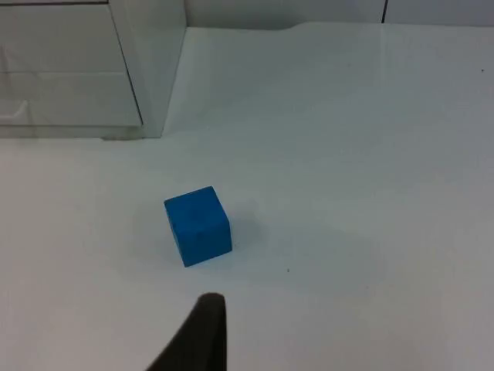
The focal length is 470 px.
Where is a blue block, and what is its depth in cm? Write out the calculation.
Position in the image: (198, 226)
Opposite edges: (189, 192), (211, 258)
Size in pixels = √((211 - 189)² + (258 - 192)²) = 70 px
True size ≈ 6.8 cm
Depth = focal length · true size / size in pixels = 470 · 6.8 / 70 = 45.7 cm
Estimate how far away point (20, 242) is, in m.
0.482
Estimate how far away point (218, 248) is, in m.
0.451
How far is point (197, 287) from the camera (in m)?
0.442
